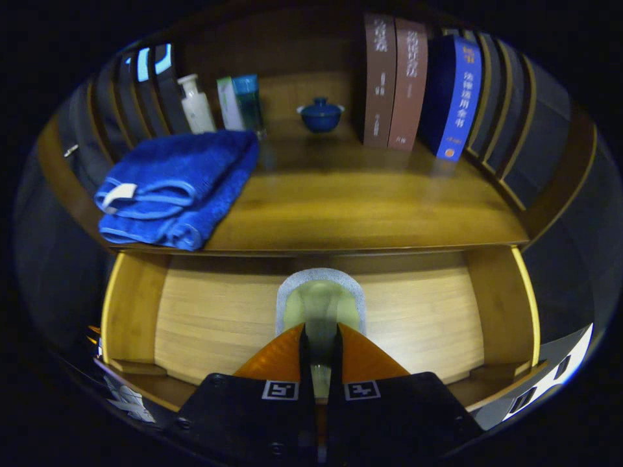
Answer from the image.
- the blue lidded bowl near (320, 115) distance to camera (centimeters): 26.6
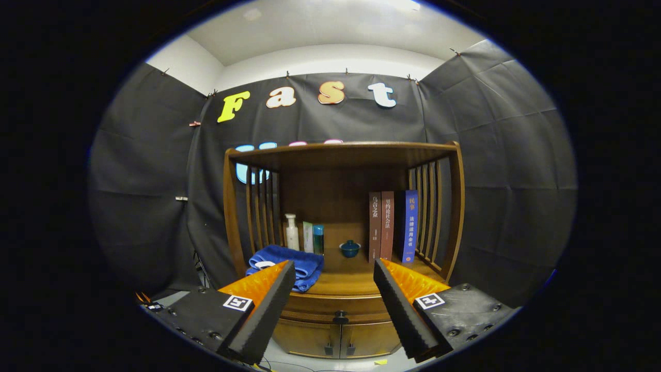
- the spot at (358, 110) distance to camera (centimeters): 109.8
